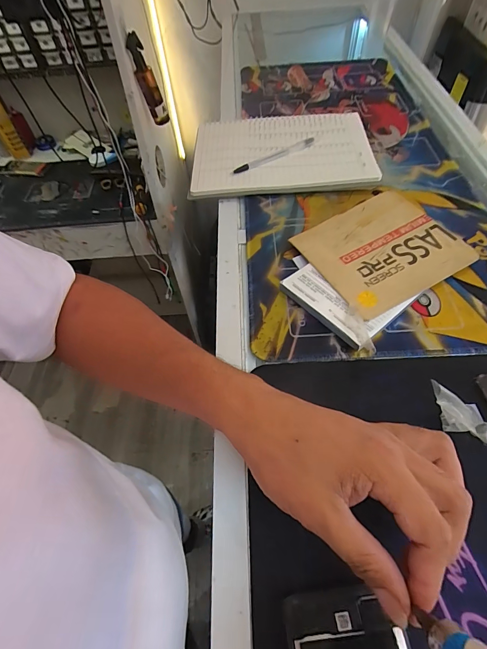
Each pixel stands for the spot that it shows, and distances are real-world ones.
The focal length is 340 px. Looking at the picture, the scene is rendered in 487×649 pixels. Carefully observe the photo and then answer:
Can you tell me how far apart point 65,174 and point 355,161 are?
0.975 m

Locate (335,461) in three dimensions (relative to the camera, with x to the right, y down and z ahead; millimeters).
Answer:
(53, 78, 193)

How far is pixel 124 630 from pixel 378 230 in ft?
1.412

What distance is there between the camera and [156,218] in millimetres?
898

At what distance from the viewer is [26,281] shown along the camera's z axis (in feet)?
0.905

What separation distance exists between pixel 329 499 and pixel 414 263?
0.281m

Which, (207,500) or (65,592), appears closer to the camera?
(65,592)

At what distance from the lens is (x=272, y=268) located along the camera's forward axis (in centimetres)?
39.1

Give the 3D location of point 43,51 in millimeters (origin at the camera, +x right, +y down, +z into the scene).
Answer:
(-564, -770, 951)

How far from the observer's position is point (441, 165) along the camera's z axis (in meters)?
0.484

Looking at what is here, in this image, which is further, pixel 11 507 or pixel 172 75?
pixel 172 75

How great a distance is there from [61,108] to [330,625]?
1429mm

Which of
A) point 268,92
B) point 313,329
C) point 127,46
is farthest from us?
point 127,46

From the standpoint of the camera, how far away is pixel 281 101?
63.3 cm

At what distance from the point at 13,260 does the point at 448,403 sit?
0.366m

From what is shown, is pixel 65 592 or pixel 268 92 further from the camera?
pixel 268 92

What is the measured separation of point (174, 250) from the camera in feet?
3.282

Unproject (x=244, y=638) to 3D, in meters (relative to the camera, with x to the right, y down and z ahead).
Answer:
(0.001, 0.199, 0.214)

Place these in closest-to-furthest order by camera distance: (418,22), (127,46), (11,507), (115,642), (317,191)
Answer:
(11,507) < (115,642) < (317,191) < (127,46) < (418,22)

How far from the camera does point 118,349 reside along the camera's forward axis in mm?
290

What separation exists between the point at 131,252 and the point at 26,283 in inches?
29.26

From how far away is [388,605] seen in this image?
0.596ft

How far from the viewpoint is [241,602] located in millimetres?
224
